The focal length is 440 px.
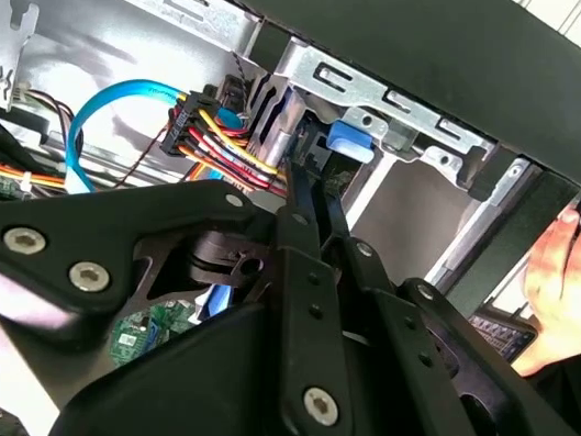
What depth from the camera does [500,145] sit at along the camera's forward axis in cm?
15.4

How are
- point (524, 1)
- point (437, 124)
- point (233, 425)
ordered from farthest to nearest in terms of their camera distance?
point (524, 1) > point (437, 124) > point (233, 425)

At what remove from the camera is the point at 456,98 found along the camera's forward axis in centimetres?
13.8

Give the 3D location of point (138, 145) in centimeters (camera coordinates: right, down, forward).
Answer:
(-10.8, -5.1, 30.4)

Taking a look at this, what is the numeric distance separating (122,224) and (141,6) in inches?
2.66

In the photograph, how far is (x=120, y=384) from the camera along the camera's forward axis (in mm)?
61

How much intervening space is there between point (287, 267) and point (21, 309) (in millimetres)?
49

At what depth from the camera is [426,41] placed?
0.420 ft

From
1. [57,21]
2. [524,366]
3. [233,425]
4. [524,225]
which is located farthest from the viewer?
[524,366]

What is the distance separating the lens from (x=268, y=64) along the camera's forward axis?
0.421 feet

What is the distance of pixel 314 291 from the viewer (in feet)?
0.293

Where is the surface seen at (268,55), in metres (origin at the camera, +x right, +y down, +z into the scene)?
(-0.006, -0.048, 0.127)

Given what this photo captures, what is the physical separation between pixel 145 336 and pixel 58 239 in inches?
12.66

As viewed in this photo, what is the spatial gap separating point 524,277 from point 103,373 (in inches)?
17.49

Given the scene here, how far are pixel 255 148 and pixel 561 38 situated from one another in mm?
121

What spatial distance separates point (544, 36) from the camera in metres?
0.133

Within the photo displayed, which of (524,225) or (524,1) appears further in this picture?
(524,1)

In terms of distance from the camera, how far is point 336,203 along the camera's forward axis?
0.147m

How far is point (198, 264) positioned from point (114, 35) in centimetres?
21.9

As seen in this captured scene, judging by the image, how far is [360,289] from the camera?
4.18 inches

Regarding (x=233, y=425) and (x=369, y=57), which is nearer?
(x=233, y=425)

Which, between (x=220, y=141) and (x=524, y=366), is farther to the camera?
(x=524, y=366)

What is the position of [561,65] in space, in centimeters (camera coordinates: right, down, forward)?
(8.5, -4.8, 13.8)
